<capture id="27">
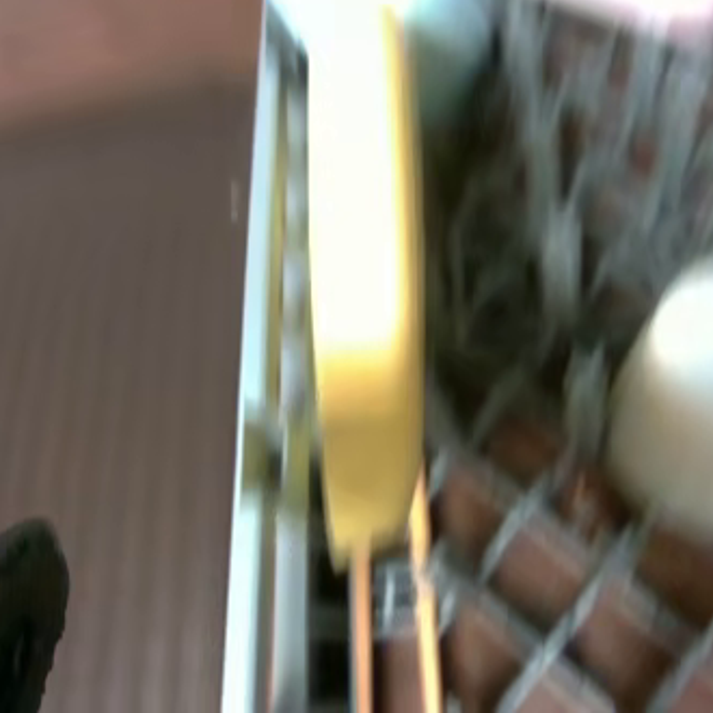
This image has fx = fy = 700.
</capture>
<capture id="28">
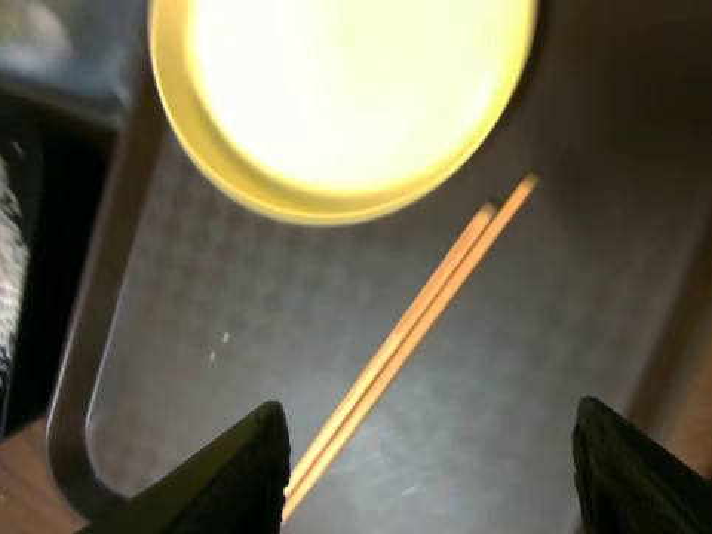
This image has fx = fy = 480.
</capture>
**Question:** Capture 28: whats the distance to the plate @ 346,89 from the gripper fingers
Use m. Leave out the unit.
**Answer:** 0.194

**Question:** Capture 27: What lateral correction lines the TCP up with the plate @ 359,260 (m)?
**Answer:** left: 0.008

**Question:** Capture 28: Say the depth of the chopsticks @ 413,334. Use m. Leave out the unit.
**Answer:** 0.242

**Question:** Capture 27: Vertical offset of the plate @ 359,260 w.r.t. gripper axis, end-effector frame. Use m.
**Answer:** up: 0.024

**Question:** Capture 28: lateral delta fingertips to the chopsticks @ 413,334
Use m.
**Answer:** left: 0.005

